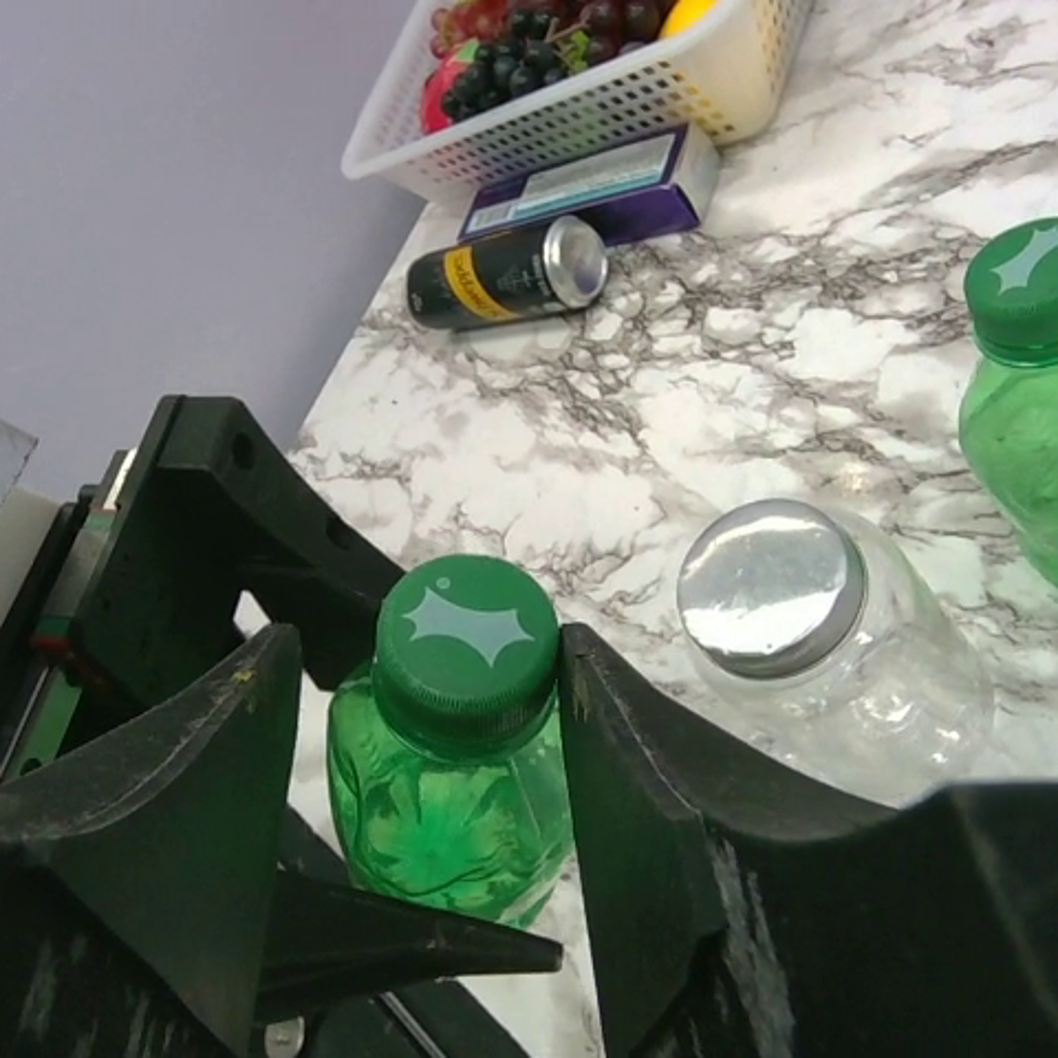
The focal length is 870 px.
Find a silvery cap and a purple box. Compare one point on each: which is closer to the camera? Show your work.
Silvery cap: pixel (770, 585), depth ≈ 24.7 cm
Purple box: pixel (600, 181), depth ≈ 54.1 cm
Depths: 24.7 < 54.1
Answer: silvery cap
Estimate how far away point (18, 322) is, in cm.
63.5
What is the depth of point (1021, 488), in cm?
24.4
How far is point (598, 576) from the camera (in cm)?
46.1
